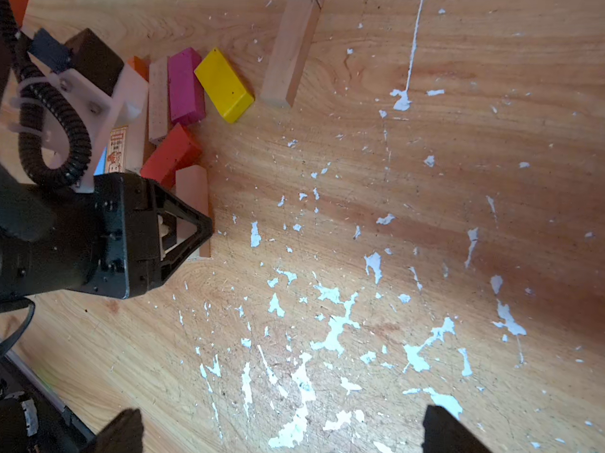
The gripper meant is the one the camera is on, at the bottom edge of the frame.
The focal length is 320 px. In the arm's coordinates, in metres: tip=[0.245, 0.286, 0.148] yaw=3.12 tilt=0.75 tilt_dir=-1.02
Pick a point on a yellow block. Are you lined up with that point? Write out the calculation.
Yellow block: pixel (231, 97)
Spot straight below the gripper: (375, 353)
Error right in the picture: about -0.109 m
Error up in the picture: about 0.188 m
Picture right, in the arm's axes = (cos(yaw), sin(yaw)) = (cos(3.12), sin(3.12)) = (-1.000, 0.022)
Picture up, in the arm's axes = (-sin(yaw), cos(yaw)) = (-0.022, -1.000)
Move = error right * picture right + error up * picture up = -0.109 * (-1.000, 0.022) + 0.188 * (-0.022, -1.000) = (0.105, -0.190) m
Goal = tip + move = (0.245, 0.286) + (0.105, -0.190) = (0.350, 0.096) m
Distance to move = sqrt(0.105^2 + (-0.190)^2) = 0.217 m
Lined up (within 0.02 m)? 0.217 >= 0.02, so no
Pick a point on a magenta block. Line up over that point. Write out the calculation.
Magenta block: pixel (186, 93)
Spot straight below the gripper: (375, 353)
Error right in the picture: about -0.158 m
Error up in the picture: about 0.204 m
Picture right, in the arm's axes = (cos(yaw), sin(yaw)) = (cos(3.12), sin(3.12)) = (-1.000, 0.022)
Picture up, in the arm's axes = (-sin(yaw), cos(yaw)) = (-0.022, -1.000)
Move = error right * picture right + error up * picture up = -0.158 * (-1.000, 0.022) + 0.204 * (-0.022, -1.000) = (0.154, -0.207) m
Goal = tip + move = (0.245, 0.286) + (0.154, -0.207) = (0.399, 0.079) m
Distance to move = sqrt(0.154^2 + (-0.207)^2) = 0.258 m
Lined up before moving (within 0.02 m)? 0.258 >= 0.02, so no
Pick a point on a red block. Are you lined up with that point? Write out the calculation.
Red block: pixel (177, 153)
Spot straight below the gripper: (375, 353)
Error right in the picture: about -0.166 m
Error up in the picture: about 0.151 m
Picture right, in the arm's axes = (cos(yaw), sin(yaw)) = (cos(3.12), sin(3.12)) = (-1.000, 0.022)
Picture up, in the arm's axes = (-sin(yaw), cos(yaw)) = (-0.022, -1.000)
Move = error right * picture right + error up * picture up = -0.166 * (-1.000, 0.022) + 0.151 * (-0.022, -1.000) = (0.163, -0.155) m
Goal = tip + move = (0.245, 0.286) + (0.163, -0.155) = (0.408, 0.131) m
Distance to move = sqrt(0.163^2 + (-0.155)^2) = 0.225 m
Lined up (within 0.02 m)? 0.225 >= 0.02, so no
